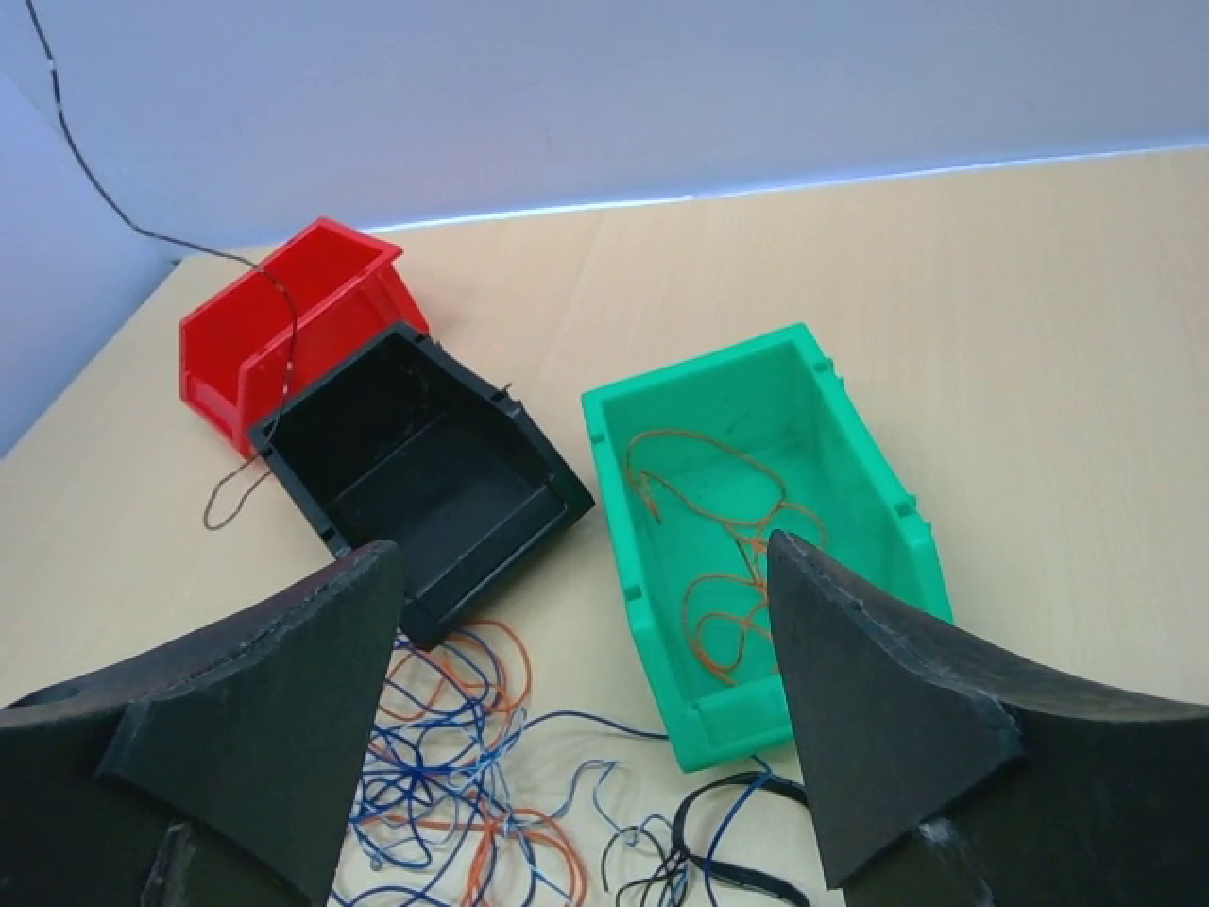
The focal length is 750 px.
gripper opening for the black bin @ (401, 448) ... 12 centimeters.
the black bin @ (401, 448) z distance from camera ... 51 centimeters.
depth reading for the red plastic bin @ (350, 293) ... 52 centimeters.
